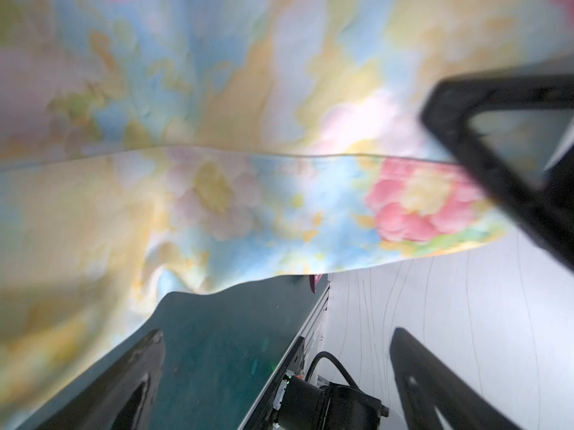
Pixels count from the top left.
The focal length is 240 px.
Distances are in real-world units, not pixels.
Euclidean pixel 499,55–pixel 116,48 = 13 centimetres
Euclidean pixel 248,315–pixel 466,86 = 24 centimetres
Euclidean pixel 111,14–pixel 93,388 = 10 centimetres
